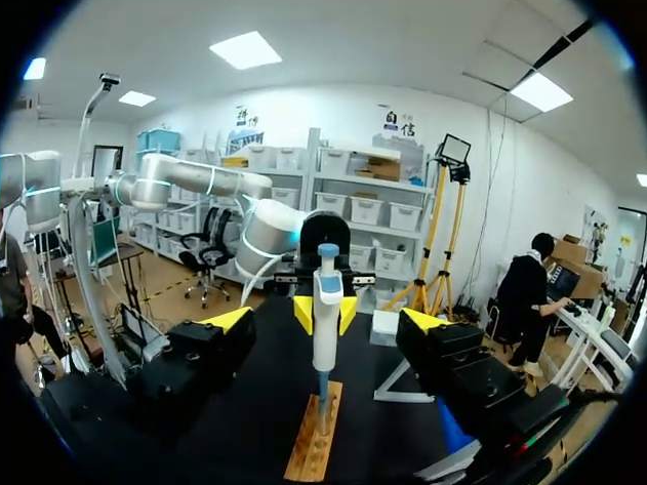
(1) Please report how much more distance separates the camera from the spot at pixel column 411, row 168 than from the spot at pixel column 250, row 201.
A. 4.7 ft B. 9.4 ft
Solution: A.
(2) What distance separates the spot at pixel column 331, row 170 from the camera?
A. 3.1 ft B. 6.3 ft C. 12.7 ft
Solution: B.
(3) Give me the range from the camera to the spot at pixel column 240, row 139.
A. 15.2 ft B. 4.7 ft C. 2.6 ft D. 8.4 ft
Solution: D.
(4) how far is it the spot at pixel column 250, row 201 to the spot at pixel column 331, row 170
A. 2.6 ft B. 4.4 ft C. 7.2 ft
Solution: B.
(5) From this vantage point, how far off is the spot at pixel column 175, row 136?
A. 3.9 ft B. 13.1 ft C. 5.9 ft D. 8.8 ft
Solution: D.
